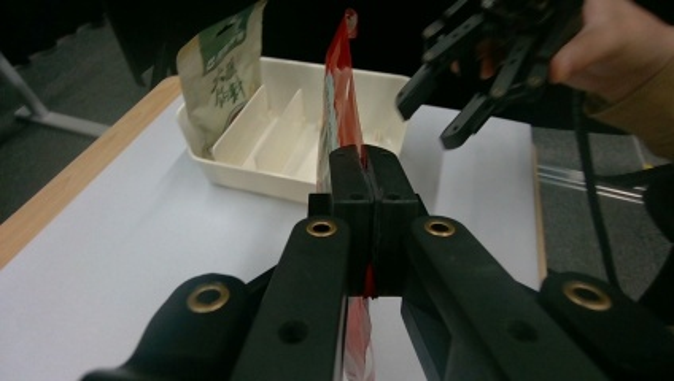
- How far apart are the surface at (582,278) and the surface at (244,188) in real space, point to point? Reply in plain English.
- 0.360 m or so.
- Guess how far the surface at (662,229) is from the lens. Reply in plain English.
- The surface at (662,229) sits about 0.358 m away.
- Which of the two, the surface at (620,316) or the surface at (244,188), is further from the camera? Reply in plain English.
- Looks like the surface at (244,188).
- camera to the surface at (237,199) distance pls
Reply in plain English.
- About 0.396 m.
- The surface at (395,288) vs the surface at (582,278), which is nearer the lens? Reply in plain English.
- The surface at (582,278) is nearer the lens.
